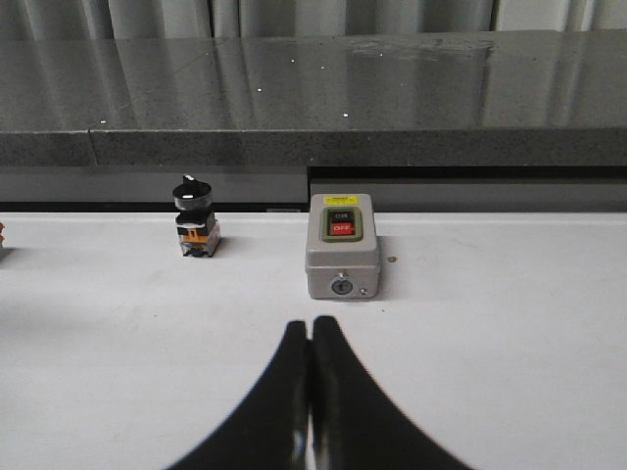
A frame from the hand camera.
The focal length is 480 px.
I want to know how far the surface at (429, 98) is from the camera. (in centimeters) Around 55.4 centimeters.
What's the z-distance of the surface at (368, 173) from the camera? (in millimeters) Somewhere near 513 millimeters.
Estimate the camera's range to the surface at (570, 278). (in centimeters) About 40.5 centimeters.
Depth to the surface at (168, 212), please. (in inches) Roughly 21.2 inches.
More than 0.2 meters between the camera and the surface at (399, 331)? yes
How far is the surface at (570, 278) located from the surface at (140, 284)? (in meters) Around 0.365 meters.
